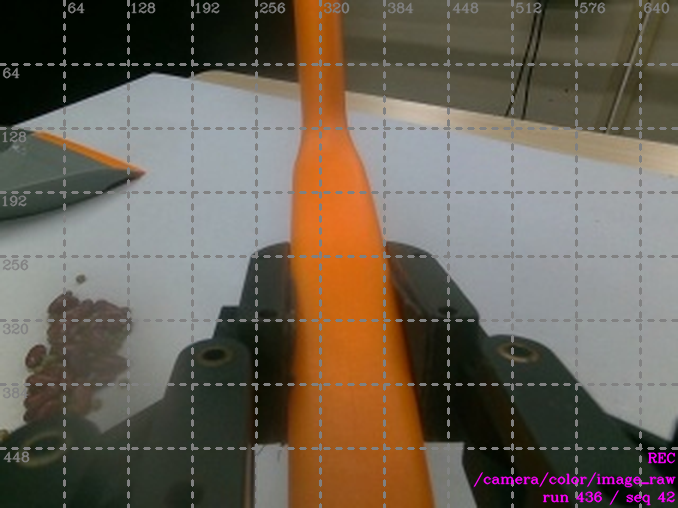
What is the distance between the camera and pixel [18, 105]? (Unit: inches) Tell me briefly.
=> Around 31.5 inches.
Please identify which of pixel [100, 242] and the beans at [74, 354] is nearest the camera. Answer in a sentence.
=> I'd say the beans at [74, 354].
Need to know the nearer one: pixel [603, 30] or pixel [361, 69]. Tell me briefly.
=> Pixel [603, 30], by the look of it.
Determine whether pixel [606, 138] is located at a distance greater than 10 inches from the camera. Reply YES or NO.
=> YES.
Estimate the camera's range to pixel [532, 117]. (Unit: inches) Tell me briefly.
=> 54.9 inches, roughly.
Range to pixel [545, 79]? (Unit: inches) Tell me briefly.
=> Maybe 52.2 inches.
